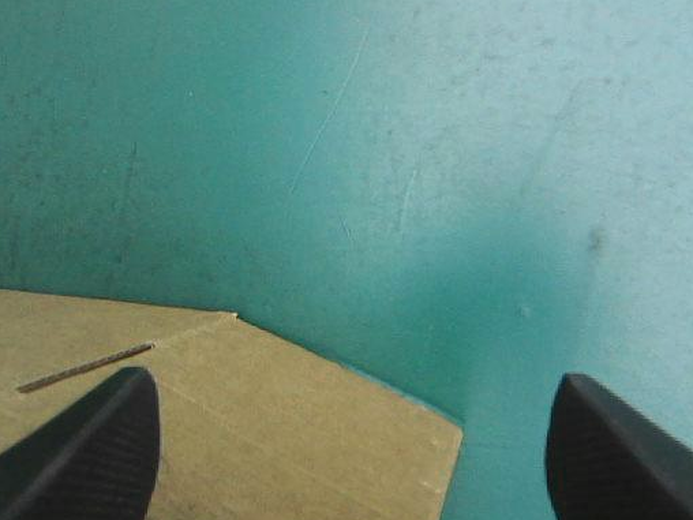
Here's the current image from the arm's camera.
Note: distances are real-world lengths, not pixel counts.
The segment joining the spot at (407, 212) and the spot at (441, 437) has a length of 3 in.
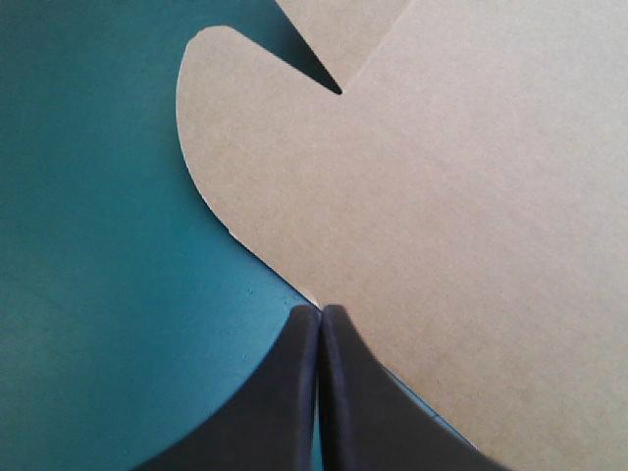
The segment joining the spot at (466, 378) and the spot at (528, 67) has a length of 8 in.
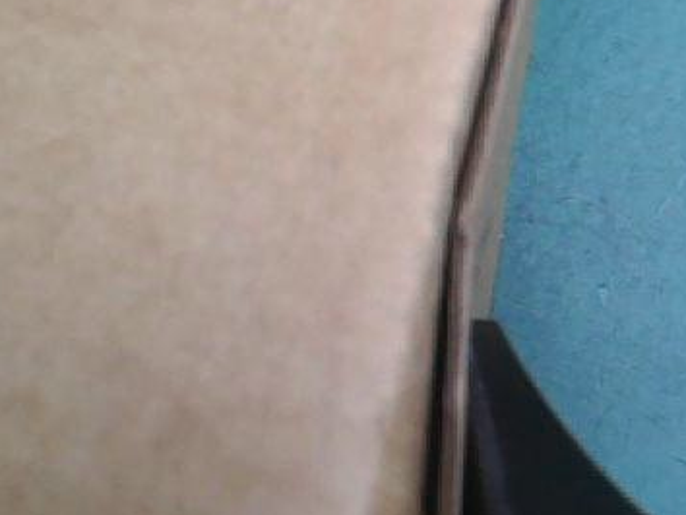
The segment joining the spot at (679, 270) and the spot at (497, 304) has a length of 2 in.
